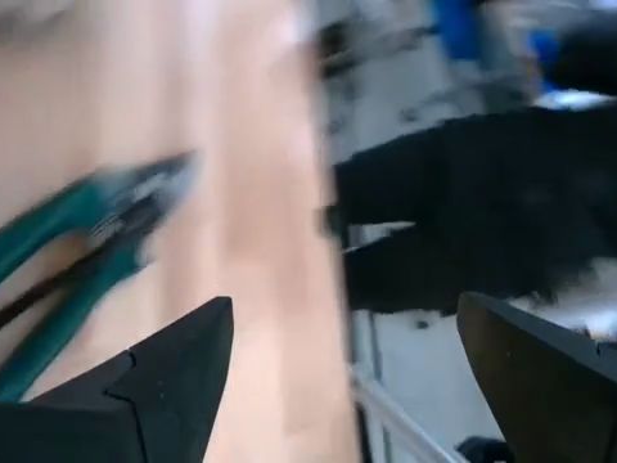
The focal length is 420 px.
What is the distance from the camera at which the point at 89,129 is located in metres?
0.200

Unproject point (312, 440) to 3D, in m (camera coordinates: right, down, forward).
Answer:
(0.003, 0.139, 0.274)

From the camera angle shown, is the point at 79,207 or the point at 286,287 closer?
the point at 79,207

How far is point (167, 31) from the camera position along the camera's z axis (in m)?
0.264

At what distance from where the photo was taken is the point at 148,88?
0.783 ft

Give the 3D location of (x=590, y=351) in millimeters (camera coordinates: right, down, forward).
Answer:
(48, 20, 70)

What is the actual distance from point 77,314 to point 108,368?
11.6 cm

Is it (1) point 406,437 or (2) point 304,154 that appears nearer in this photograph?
(1) point 406,437

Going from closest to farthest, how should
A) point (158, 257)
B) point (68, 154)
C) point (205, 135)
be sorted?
point (68, 154), point (158, 257), point (205, 135)

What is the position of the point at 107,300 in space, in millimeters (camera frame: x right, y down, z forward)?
(-90, 31, 183)

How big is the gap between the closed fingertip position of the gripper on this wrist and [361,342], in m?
0.268

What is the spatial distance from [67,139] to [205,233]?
0.282 ft

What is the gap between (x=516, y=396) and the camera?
0.082 m

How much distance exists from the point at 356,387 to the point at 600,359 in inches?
11.35

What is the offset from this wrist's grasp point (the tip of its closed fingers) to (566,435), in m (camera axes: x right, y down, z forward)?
(0.034, 0.014, -0.041)

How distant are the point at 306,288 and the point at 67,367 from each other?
0.179 metres

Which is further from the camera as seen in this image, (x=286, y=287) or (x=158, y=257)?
(x=286, y=287)

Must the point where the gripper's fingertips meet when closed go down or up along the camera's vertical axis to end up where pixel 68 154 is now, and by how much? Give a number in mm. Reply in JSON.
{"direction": "up", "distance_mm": 55}

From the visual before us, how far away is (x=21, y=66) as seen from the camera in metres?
0.181

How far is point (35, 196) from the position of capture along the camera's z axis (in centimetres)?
17.2

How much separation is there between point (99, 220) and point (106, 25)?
0.118 meters

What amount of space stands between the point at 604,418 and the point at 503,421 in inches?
1.14

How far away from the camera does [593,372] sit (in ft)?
0.206

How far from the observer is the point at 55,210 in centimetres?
16.9

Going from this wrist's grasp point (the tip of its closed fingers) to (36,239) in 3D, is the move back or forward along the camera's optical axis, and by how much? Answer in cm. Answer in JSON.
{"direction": "forward", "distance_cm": 5.1}

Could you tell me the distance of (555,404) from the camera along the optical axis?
0.231 feet

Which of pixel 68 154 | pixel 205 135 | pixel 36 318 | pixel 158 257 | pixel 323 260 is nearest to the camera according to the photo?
pixel 36 318
